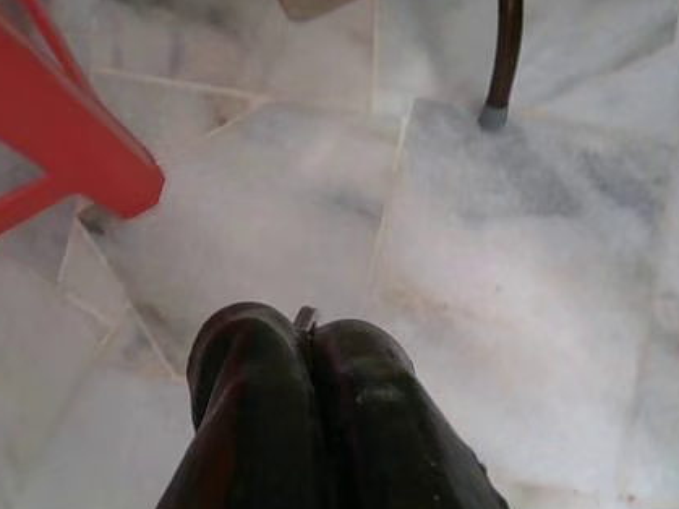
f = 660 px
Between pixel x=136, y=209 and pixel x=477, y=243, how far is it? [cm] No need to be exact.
35cm
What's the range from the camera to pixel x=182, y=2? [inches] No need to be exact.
29in
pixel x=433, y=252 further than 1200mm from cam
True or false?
False
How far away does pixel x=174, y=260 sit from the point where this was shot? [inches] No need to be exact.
26in
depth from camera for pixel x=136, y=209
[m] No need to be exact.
0.66m
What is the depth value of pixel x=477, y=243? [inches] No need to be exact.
26in
